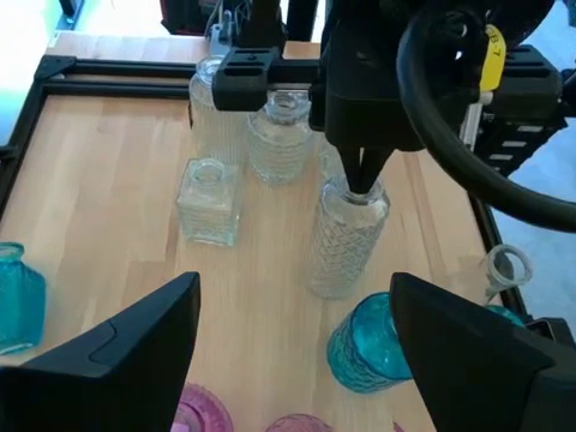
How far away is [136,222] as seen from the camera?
21.60 inches

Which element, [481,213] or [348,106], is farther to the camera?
[481,213]

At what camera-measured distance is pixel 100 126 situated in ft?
2.06

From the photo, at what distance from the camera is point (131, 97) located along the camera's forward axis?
0.67 meters

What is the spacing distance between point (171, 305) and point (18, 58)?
2.35 metres

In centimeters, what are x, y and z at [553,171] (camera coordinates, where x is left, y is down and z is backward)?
(-119.1, -20.1, -183.1)

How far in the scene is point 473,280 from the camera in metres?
0.57

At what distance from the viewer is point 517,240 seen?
1.61 m

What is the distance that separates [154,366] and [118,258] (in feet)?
1.63

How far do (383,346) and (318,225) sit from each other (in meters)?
0.10

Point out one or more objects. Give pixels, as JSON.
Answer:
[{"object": "clear vase", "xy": [347, 240]}]

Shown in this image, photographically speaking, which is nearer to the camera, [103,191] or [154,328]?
[154,328]

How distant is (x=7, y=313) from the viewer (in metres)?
0.42

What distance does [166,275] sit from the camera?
1.689 feet

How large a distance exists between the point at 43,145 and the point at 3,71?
166.0 centimetres

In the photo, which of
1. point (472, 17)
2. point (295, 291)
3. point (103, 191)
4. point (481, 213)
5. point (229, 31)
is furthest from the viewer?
point (229, 31)

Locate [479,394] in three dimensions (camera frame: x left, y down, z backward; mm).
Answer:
(-35, 32, -72)

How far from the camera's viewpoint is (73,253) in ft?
1.68
